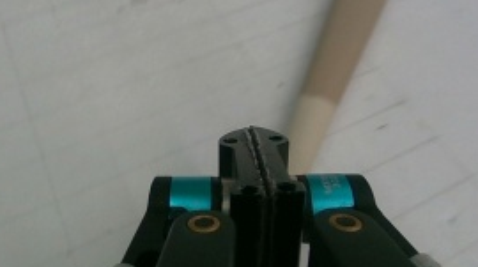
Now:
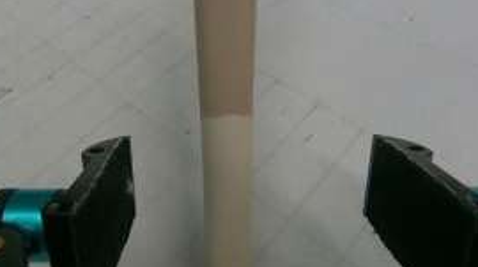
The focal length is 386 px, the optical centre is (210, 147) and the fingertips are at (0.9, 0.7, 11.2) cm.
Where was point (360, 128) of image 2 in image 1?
[434, 135]
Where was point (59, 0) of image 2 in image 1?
out of view
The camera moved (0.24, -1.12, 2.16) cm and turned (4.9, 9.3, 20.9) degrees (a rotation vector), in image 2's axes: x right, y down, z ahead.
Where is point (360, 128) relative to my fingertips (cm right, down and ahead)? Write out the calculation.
Same point in image 1: (434, 135)
Lens distortion: small
Corrected for the turn = (434, 135) rotated by (-4.9, -9.3, -20.9) degrees = (345, 105)
Parallax in y = 105 - 128 = -23 px
Pixels from centre = 105 - 147 = -42 px
Depth = (focal length * move down - pixels from centre * move ahead) / parallax = (386 * (-1.12) - (-42) * 2.16) / (-23) = (-432.32 - (-90.72)) / (-23) = -341.6 / (-23) = 14.9 cm
Right of the camera = (x - centre x) * depth / focal length = (360 - 210) * 14.9 / 386 = 5.8 cm
Down from the camera = (y - centre y) * depth / focal length = (128 - 147) * 14.9 / 386 = -0.7 cm
Offset = (right, down, depth) - fingertips = (5.8, -0.7, 14.9) - (0.9, 0.7, 11.2) = (4.9, -1.4, 3.7) cm
Between the fingers? no
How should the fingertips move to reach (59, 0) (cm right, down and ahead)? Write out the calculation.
Same point in image 1: out of view, so can't triangulate
Depth by eye: about 19.5 cm
Right of the camera = (x - centre x) * depth / focal length = (59 - 210) * 19.5 / 386 = -7.6 cm
Down from the camera = (y - centre y) * depth / focal length = (0 - 147) * 19.5 / 386 = -7.4 cm
Offset = (right, down, depth) - fingertips = (-7.6, -7.4, 19.5) - (0.9, 0.7, 11.2) = (-8.5, -8.1, 8.3) cm
Between the fingers? no
